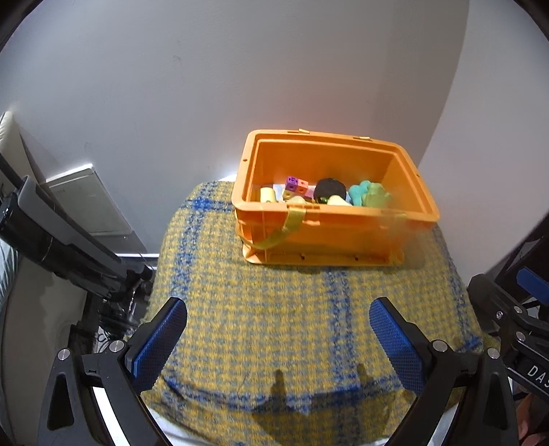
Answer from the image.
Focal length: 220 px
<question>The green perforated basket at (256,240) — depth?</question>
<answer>This image doesn't seem to have a green perforated basket in it.</answer>
<question>Point to the yellow-and-blue woven cloth.</question>
<answer>(280,316)</answer>
